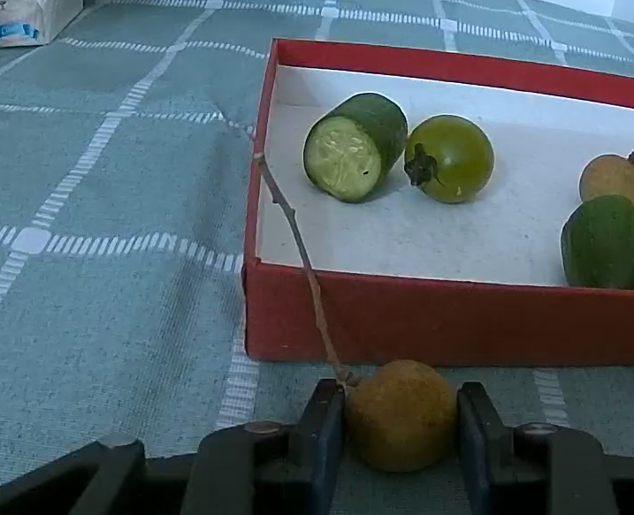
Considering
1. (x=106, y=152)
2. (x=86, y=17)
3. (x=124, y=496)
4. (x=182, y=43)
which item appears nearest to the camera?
(x=124, y=496)

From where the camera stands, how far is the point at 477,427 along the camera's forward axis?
0.382ft

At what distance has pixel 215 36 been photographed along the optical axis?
416 mm

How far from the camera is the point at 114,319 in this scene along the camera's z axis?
0.645 ft

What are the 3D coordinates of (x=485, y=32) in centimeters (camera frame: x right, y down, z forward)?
(12.7, -17.3, 47.5)

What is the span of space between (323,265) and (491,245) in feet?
0.215

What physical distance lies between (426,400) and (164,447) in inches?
2.64

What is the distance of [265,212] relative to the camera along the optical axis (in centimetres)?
24.6

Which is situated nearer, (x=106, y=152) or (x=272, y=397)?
(x=272, y=397)

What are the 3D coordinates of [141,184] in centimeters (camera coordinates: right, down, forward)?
(-7.1, -2.9, 26.0)

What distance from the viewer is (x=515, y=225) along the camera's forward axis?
25.3cm

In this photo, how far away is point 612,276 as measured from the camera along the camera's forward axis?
0.197 m

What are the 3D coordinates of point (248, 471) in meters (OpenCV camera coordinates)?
(-0.010, 0.030, 0.091)

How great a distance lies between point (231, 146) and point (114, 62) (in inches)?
5.14

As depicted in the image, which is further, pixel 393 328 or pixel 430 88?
pixel 430 88

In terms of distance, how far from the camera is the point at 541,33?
1.678 feet

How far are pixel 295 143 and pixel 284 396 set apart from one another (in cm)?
14.2

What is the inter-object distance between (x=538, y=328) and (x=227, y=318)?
0.302ft

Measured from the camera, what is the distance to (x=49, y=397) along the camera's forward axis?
0.553 feet

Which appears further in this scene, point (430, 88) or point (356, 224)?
point (430, 88)

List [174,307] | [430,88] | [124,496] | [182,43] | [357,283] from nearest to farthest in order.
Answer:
[124,496], [357,283], [174,307], [430,88], [182,43]

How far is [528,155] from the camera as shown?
30.6 centimetres

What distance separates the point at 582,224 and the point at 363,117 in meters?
0.091
